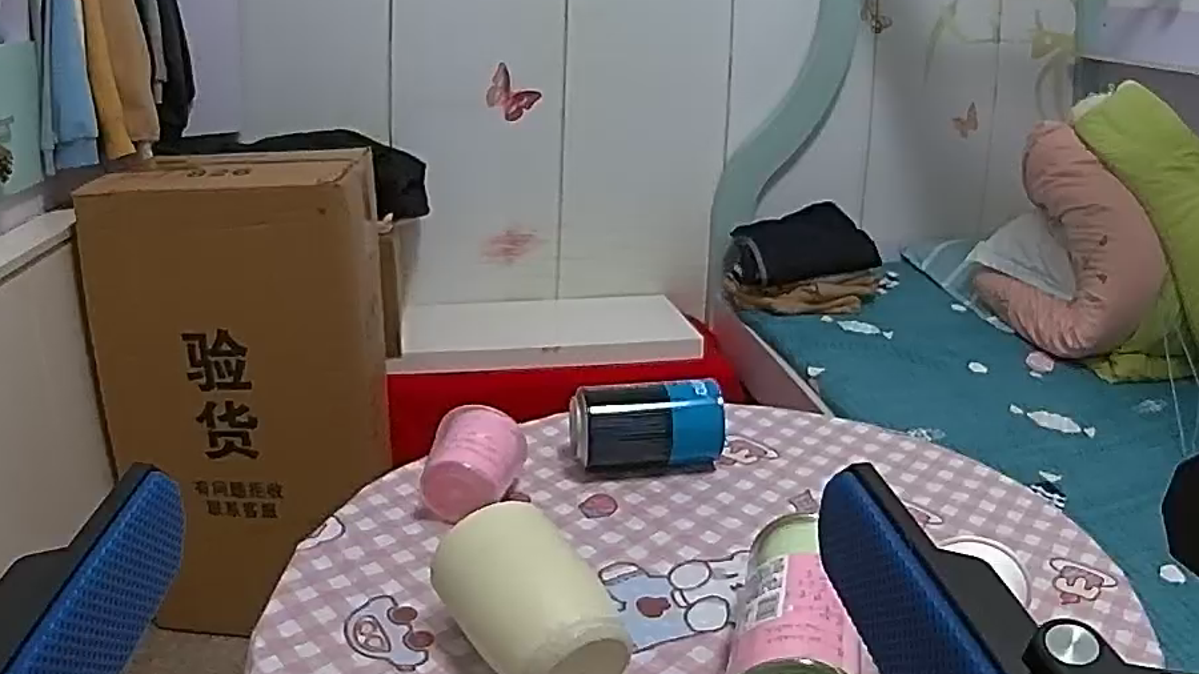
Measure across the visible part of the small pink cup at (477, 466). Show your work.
Physical span ≈ 6.1 cm
Endpoints: (431, 450), (514, 480)
Span in pixels = √((514 − 431)² + (480 − 450)²) = 88 px
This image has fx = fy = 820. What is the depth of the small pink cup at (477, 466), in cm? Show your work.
Depth = focal length × physical span / span in pixels = 820 × 6.1 / 88 = 56.8 cm
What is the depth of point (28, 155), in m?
1.150
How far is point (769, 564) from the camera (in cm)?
39.7
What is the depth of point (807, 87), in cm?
185.4
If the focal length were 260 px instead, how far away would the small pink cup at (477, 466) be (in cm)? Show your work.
Depth = focal length × physical span / span in pixels = 260 × 6.1 / 88 = 18.0 cm
